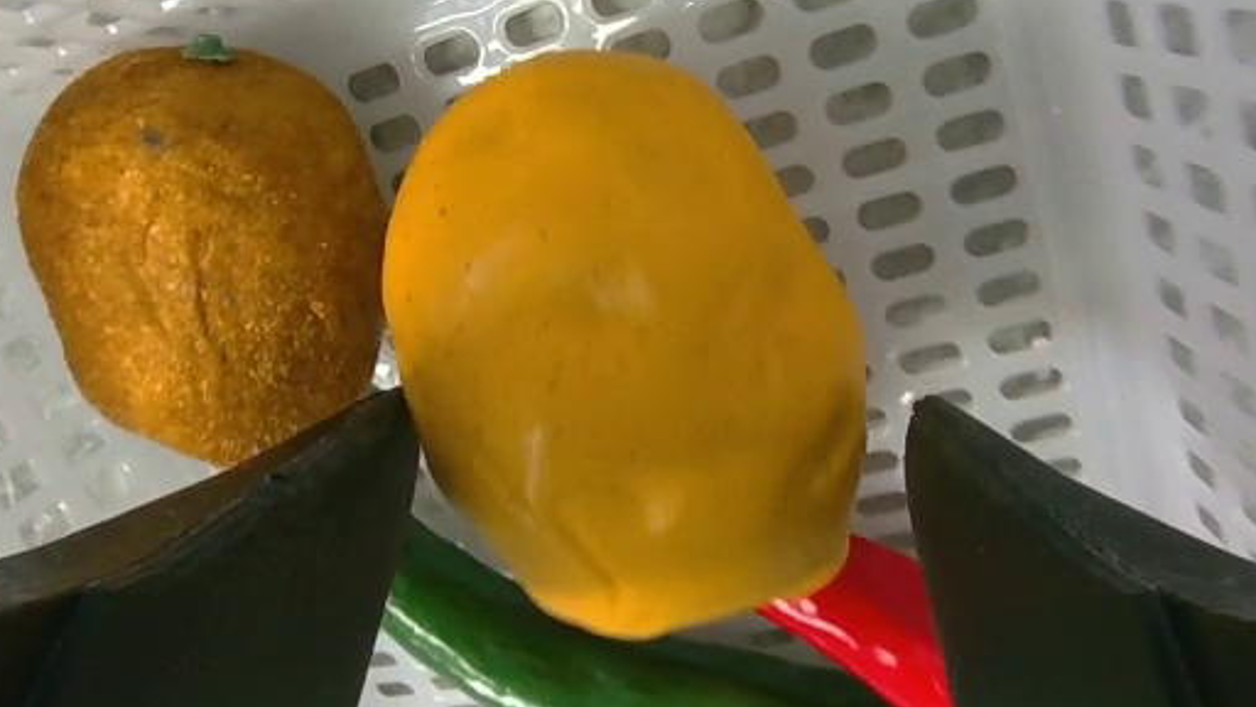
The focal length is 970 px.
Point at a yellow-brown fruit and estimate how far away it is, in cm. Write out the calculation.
Pixel: (197, 197)
Edges: (49, 307), (375, 183)
Apparent size = √((375 - 49)² + (307 - 183)²) = 349 px
True size ≈ 5.2 cm
Distance from the camera = focal length × true size / apparent size = 970 × 5.2 / 349 = 14.5 cm
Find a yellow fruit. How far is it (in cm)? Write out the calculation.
Pixel: (624, 325)
Edges: (532, 59), (718, 616)
Apparent size = √((718 - 532)² + (616 - 59)²) = 587 px
True size ≈ 7.5 cm
Distance from the camera = focal length × true size / apparent size = 970 × 7.5 / 587 = 12.4 cm
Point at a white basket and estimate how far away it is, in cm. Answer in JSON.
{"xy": [1070, 6], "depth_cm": 14.1}
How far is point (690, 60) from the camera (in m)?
0.159
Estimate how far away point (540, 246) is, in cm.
11.4
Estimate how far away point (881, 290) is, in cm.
16.9
